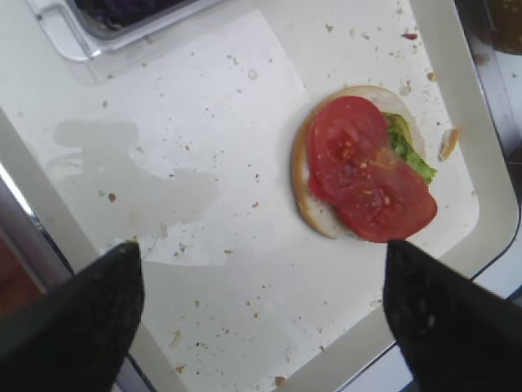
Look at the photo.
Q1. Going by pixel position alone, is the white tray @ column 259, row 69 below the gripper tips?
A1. no

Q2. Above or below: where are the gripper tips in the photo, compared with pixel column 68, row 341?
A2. above

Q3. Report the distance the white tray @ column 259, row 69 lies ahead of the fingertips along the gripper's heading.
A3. ~12.7cm

